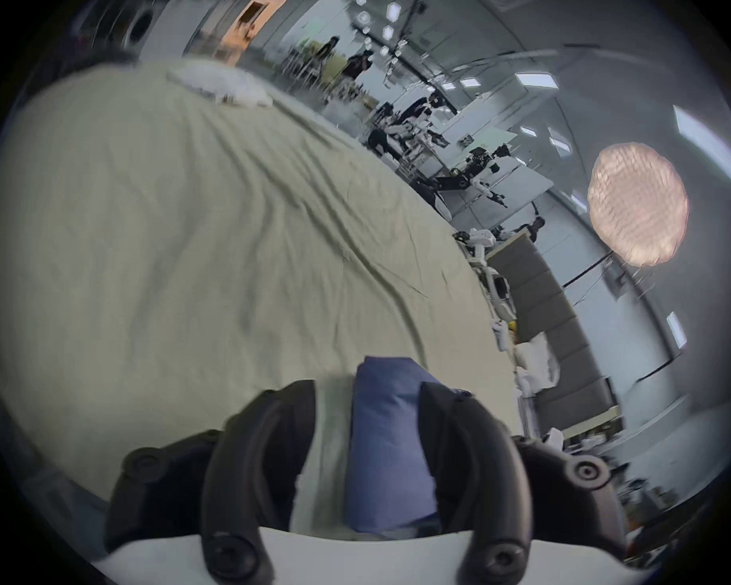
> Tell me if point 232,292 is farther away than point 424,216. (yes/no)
no
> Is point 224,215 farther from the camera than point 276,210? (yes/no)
no
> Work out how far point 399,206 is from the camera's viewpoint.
roughly 61.0 centimetres
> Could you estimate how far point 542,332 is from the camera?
roughly 83.5 centimetres
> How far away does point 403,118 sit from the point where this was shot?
roughly 314.7 centimetres
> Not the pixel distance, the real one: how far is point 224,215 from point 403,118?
roughly 427.8 centimetres
